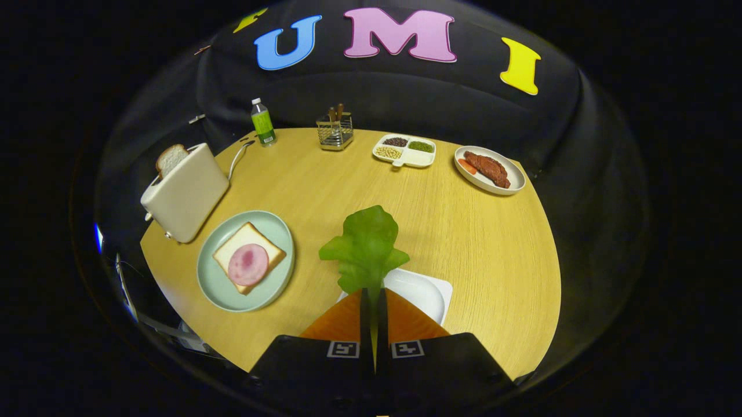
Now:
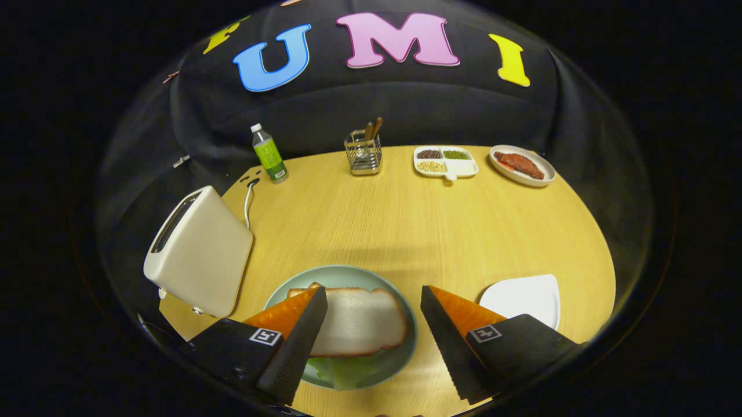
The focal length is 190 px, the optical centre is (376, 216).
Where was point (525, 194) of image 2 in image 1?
[473, 197]
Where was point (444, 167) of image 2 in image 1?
[399, 154]
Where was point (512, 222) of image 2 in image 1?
[436, 216]
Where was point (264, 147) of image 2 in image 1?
[259, 117]
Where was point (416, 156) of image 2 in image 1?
[382, 141]
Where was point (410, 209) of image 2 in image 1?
[345, 185]
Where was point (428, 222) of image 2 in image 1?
[353, 197]
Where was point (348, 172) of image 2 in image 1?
[318, 146]
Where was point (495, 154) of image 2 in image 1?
[465, 153]
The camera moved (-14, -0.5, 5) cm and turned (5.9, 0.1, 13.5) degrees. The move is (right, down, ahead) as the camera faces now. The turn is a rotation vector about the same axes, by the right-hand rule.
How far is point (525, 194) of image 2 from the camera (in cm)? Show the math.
Same point in image 1: (473, 197)
Lens distortion: too large to triangulate
Depth ≈ 33.6 cm
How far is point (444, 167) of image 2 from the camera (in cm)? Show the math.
Same point in image 1: (399, 154)
Lens distortion: too large to triangulate
Depth ≈ 42.6 cm
